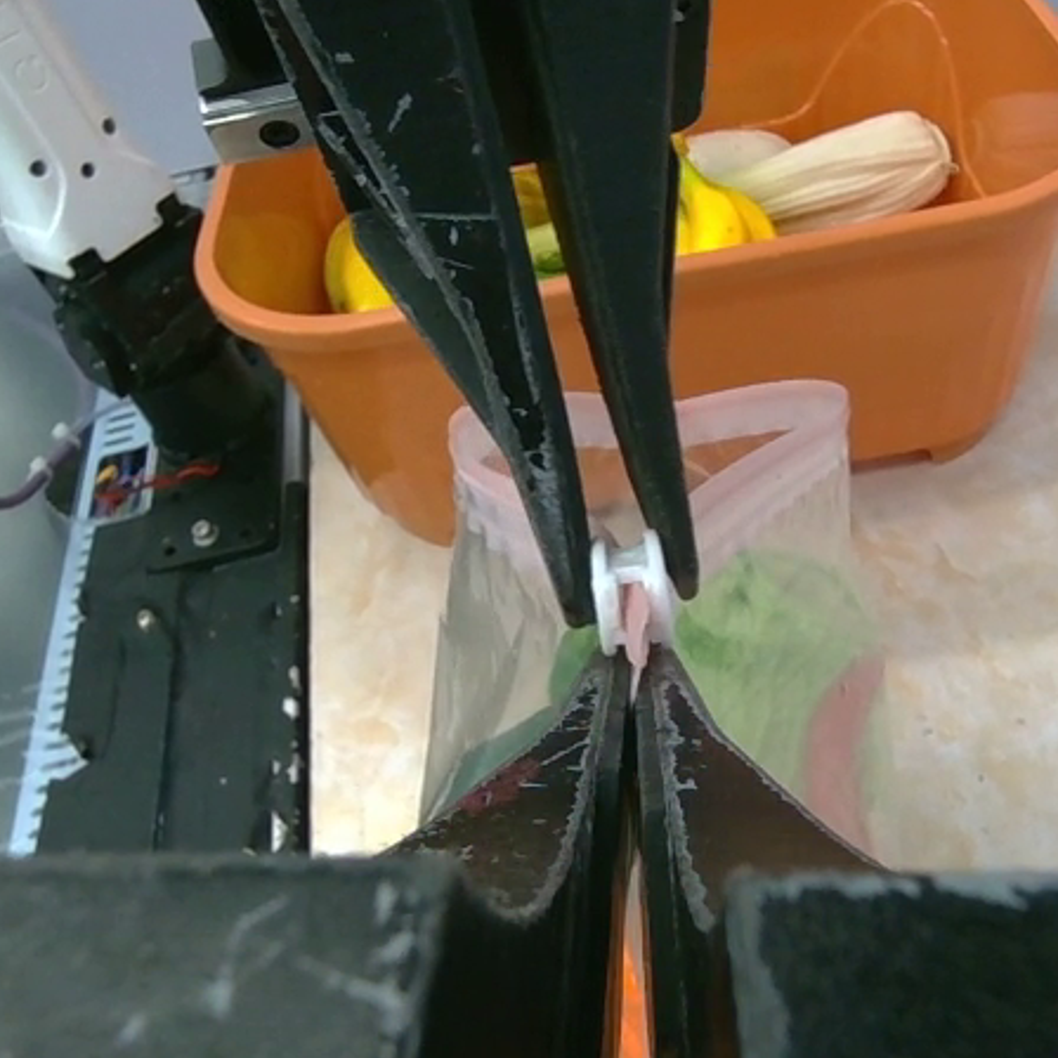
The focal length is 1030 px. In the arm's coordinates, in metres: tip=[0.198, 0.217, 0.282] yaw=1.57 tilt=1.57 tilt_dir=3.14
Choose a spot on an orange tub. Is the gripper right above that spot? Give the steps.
Orange tub: pixel (886, 305)
Spot straight below the gripper: (634, 665)
Error right in the picture ≈ 0.083 m
Error up in the picture ≈ 0.250 m
Picture right, in the arm's axes = (cos(yaw), sin(yaw)) = (cos(1.57), sin(1.57)) = (0.001, 1.000)
Picture up, in the arm's axes = (-sin(yaw), cos(yaw)) = (-1.000, 0.001)
Move = error right · picture right + error up · picture up = 0.083 · (0.001, 1.000) + 0.250 · (-1.000, 0.001) = (-0.250, 0.083) m
Target = tip + move = (0.198, 0.217) + (-0.250, 0.083) = (-0.052, 0.300) m
Distance to move = √((-0.250)² + 0.083²) = 0.263 m
Lined up (within 0.02 m)? 0.263 ≥ 0.02, so no
